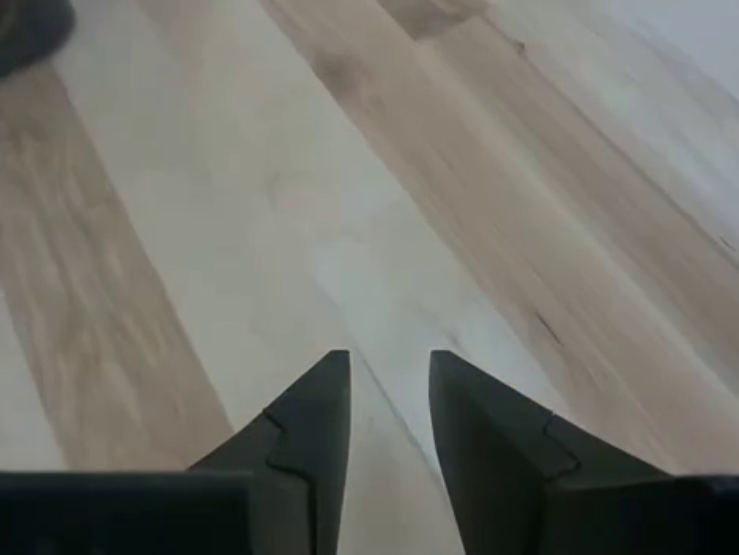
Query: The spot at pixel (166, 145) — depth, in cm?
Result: 18.6 cm.
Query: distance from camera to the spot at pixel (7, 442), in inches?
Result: About 5.6 in from the camera.
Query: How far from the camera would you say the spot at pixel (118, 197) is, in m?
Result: Estimated at 0.176 m.
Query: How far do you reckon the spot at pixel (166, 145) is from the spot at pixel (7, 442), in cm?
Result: Approximately 11.1 cm.
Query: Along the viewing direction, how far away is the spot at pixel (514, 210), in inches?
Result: Somewhere near 7.1 in.
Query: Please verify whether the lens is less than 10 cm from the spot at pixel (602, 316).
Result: Nope
